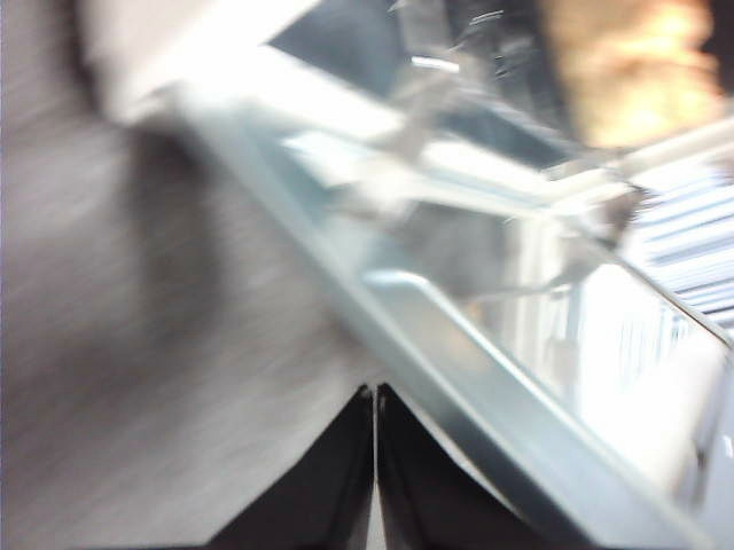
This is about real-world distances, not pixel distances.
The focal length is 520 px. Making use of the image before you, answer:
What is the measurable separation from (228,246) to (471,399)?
0.105 m

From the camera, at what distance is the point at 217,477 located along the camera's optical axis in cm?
16.2

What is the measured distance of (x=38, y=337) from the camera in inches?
5.30

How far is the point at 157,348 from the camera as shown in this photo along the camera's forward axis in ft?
0.524

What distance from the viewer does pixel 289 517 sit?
0.070 m

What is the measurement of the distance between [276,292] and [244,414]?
0.162 ft

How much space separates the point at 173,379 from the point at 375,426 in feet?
0.290

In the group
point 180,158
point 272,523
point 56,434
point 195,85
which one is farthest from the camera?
point 180,158

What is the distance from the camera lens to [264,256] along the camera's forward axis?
206mm

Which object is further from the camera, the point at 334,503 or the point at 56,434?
the point at 56,434

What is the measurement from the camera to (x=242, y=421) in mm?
176

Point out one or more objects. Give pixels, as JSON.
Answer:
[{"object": "bread", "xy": [625, 69]}]

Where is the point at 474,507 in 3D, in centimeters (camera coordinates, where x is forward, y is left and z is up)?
(7.2, -1.4, -3.2)

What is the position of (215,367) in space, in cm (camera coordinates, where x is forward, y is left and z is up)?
(17.3, 5.3, -3.0)

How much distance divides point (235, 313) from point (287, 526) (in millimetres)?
126

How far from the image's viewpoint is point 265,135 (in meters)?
0.177

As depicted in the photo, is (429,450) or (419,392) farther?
(419,392)

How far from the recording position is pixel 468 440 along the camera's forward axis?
16.7 centimetres
